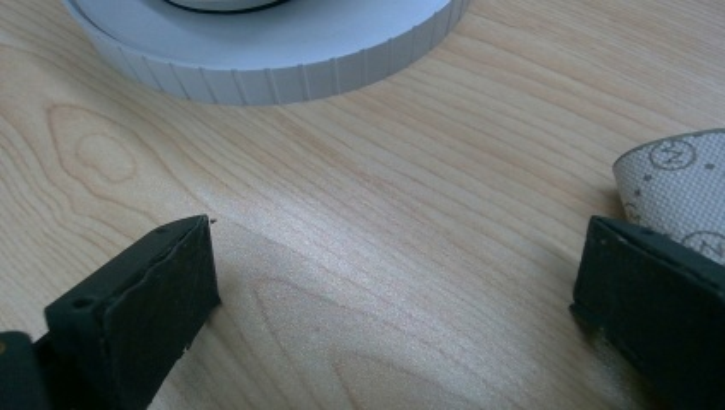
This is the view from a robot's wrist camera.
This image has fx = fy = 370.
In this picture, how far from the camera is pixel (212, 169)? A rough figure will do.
Roughly 11 centimetres from the viewpoint.
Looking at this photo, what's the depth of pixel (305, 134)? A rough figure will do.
It's roughly 12 centimetres from the lens.
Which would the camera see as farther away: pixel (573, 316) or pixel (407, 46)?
Farther: pixel (407, 46)
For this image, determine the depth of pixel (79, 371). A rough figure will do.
Its depth is about 5 centimetres.
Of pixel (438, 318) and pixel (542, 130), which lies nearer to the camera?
Pixel (438, 318), I think.
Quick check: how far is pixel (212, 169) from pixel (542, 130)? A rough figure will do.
roughly 11 centimetres
